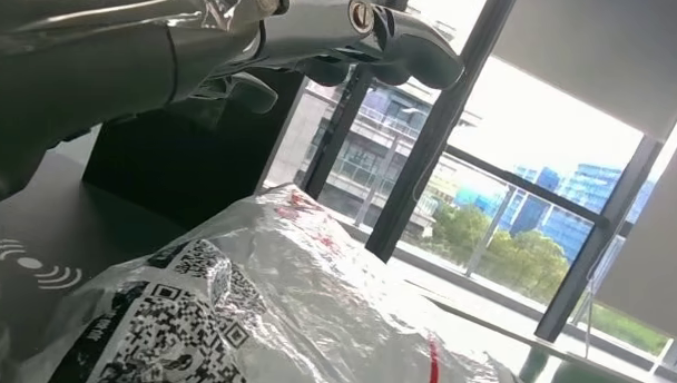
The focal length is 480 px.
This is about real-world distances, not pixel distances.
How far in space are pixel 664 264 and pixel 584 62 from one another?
1319 millimetres

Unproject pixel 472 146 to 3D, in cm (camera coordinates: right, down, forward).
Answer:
(92.1, -31.0, 330.8)

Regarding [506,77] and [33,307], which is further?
[506,77]

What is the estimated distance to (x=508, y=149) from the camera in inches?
129.24

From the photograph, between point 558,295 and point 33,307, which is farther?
point 558,295

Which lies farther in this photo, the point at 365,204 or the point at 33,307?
the point at 365,204

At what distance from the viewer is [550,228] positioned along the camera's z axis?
3347mm

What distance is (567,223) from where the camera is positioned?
332.1 centimetres

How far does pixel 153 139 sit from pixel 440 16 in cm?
316.5

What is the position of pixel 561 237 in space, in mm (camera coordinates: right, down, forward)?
(1551, 321, 3336)

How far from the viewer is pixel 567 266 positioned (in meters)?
3.351

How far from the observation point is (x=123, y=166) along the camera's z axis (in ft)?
1.399

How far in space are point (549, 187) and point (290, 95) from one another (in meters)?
3.220

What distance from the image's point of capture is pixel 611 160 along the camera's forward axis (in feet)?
10.504

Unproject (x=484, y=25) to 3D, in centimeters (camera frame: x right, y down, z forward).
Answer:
(96.9, -110.2, 317.9)

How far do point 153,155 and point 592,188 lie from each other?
133.16 inches

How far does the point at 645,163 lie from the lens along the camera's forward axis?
9.949 ft

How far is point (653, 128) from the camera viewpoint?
2.968 metres

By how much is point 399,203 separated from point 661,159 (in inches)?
64.06

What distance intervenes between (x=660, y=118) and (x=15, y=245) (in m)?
3.487

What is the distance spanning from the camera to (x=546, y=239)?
3364 millimetres
